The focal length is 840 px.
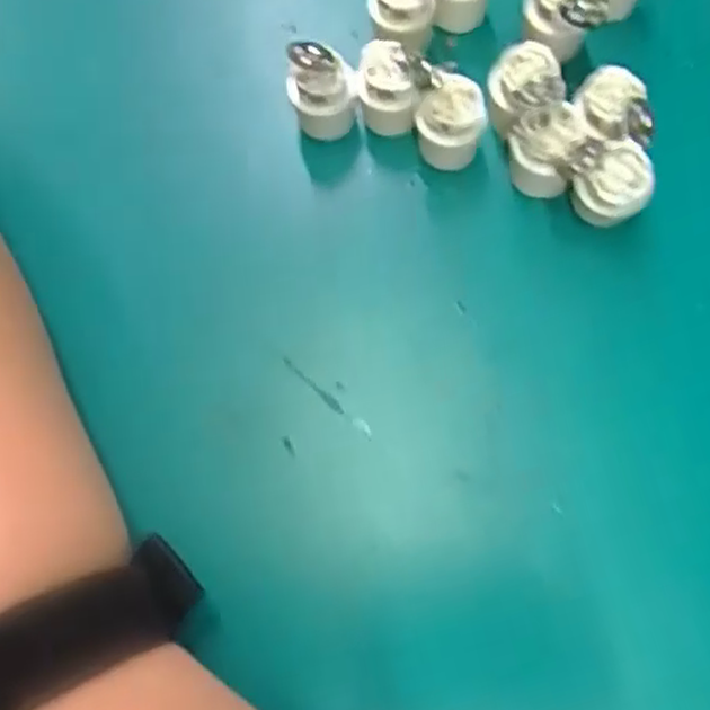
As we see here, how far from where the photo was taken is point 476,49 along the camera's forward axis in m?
0.29

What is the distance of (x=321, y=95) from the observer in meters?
0.26

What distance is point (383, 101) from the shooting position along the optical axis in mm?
265

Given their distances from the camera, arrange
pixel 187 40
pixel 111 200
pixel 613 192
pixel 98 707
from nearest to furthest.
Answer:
pixel 98 707 → pixel 613 192 → pixel 187 40 → pixel 111 200

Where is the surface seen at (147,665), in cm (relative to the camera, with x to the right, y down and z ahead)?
(-4.8, 7.1, 19.4)

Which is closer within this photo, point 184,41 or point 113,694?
point 113,694

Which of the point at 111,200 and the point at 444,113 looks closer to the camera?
the point at 444,113

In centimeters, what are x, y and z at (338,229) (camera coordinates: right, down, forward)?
(-1.2, -9.3, 62.2)

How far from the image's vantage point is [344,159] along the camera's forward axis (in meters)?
0.29

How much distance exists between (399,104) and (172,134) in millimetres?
429

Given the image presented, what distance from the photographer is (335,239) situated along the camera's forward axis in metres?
0.63

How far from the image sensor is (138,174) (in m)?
0.69

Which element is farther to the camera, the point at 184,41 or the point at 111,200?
the point at 111,200

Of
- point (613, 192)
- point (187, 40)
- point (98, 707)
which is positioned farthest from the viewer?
point (187, 40)

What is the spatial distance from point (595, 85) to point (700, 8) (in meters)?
0.08

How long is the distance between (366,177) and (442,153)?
324 millimetres

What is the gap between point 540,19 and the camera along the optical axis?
27.1cm

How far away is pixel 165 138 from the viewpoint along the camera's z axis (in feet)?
2.17

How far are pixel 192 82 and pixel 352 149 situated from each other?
35.3 centimetres

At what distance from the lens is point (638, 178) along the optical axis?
24.4cm

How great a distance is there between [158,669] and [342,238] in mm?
462

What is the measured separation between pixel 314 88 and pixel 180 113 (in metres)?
0.40

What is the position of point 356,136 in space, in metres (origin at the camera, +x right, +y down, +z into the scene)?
(0.001, -0.074, 0.283)
